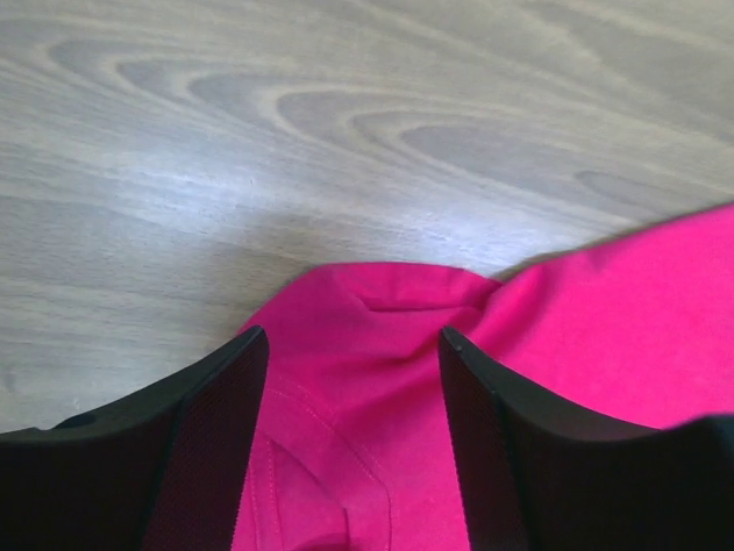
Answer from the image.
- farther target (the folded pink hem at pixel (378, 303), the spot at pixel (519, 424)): folded pink hem at pixel (378, 303)
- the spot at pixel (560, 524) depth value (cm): 6
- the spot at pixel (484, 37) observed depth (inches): 8
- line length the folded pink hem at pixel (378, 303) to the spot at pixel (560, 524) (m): 0.15
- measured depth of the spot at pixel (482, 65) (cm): 22
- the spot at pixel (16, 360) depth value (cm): 18
